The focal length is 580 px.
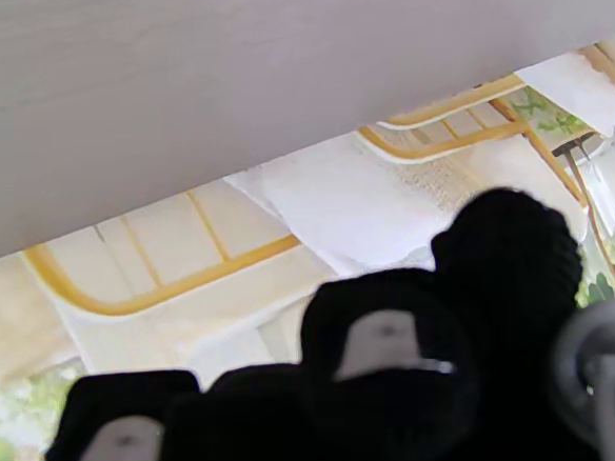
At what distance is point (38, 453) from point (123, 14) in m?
0.27

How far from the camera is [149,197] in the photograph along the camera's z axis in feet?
1.31

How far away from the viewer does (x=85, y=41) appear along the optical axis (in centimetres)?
20.9

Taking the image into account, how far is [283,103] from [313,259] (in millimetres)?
146

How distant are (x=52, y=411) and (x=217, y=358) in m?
0.11

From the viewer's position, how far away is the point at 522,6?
0.40 meters

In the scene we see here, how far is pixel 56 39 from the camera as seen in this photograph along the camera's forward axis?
7.91 inches

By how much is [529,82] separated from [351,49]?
1.209 feet

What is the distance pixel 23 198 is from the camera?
309mm

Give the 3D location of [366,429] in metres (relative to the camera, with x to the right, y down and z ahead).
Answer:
(0.008, 0.027, 0.075)

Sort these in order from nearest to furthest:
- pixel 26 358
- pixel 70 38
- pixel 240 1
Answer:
pixel 70 38, pixel 240 1, pixel 26 358

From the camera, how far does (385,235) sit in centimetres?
48.8

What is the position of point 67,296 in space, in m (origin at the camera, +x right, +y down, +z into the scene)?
(-0.156, 0.044, 0.395)

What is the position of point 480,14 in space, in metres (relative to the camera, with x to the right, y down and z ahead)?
(0.114, -0.141, 0.375)

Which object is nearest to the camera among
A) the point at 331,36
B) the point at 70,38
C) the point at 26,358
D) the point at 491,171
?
the point at 70,38

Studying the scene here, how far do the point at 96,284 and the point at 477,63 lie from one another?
0.34 meters

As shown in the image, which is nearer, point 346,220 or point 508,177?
point 346,220

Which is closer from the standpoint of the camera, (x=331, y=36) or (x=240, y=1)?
(x=240, y=1)

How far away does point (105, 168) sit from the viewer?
32.3cm

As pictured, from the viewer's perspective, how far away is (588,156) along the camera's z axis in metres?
0.63

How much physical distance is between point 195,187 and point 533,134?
1.209 ft

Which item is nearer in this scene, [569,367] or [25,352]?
[569,367]

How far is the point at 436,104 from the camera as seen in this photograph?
0.56 m
